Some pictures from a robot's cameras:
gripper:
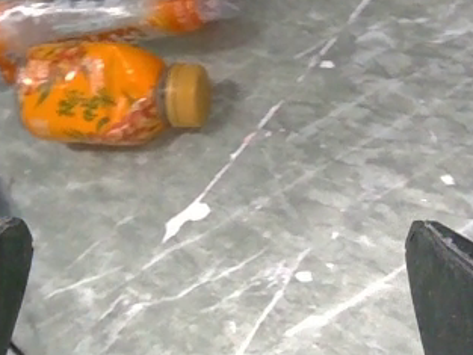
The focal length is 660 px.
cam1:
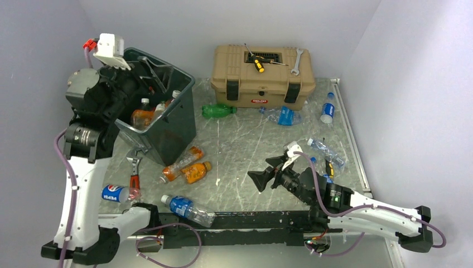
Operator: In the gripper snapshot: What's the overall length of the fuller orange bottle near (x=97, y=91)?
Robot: Maybe 11.9 cm.
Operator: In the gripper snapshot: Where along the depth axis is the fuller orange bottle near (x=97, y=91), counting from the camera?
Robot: Close to 40.3 cm.
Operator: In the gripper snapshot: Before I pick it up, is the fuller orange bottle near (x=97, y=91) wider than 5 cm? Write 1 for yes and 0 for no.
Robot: 1
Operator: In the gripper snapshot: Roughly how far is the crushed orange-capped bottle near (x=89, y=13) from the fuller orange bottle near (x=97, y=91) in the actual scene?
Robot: Roughly 5.9 cm.
